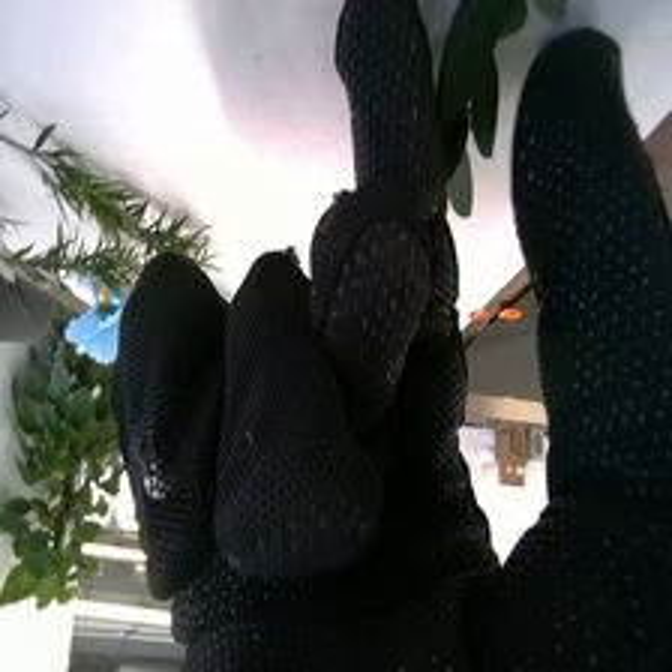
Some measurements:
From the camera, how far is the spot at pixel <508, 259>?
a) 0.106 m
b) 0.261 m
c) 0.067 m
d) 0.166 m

d)

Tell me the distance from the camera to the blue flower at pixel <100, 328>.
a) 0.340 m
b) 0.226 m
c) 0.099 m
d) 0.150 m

b)

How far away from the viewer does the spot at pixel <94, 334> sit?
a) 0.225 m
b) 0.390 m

a)

